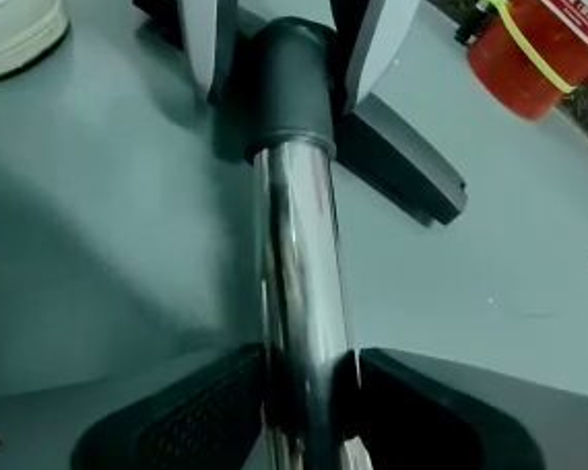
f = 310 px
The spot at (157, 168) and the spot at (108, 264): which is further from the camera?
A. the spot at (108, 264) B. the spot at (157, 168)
B
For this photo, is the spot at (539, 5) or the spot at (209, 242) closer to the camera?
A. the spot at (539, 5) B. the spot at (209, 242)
B
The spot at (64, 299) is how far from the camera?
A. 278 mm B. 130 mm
B
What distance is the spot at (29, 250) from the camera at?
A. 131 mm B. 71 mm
A
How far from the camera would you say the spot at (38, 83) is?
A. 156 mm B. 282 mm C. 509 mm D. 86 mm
A
